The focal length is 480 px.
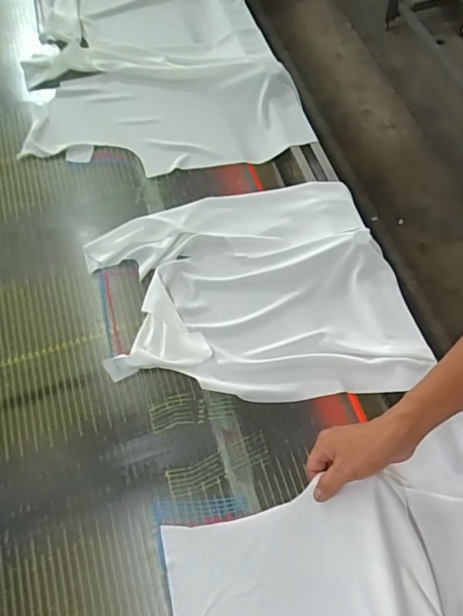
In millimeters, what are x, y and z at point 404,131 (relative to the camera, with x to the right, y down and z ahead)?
(671, -684, 1888)

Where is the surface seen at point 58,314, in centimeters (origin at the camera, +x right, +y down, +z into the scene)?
(-25.9, 1.2, 74.4)

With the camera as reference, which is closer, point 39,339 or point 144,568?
point 144,568

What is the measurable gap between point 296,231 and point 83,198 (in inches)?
14.61

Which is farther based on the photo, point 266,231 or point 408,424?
point 266,231

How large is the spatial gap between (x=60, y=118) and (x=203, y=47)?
0.31 meters

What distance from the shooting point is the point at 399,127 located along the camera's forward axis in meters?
1.89

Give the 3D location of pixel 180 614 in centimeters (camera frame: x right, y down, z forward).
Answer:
(-5.9, 35.7, 54.4)

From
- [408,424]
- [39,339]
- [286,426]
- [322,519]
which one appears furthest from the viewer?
[39,339]

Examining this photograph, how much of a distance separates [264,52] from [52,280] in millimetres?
573

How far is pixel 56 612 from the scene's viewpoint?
55.7 centimetres

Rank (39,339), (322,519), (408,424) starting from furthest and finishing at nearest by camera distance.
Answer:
(39,339)
(322,519)
(408,424)

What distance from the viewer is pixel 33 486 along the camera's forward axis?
630 millimetres

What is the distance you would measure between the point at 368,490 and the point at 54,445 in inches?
16.17

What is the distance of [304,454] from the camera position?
2.035 feet

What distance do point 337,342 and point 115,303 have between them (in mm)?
340

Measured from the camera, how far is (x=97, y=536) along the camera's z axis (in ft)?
1.95

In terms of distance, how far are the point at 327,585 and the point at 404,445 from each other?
0.616 feet

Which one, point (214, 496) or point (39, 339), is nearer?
point (214, 496)

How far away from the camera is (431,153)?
72.21 inches

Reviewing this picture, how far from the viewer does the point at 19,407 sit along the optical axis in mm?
702

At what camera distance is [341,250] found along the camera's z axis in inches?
27.81

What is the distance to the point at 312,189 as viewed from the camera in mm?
781
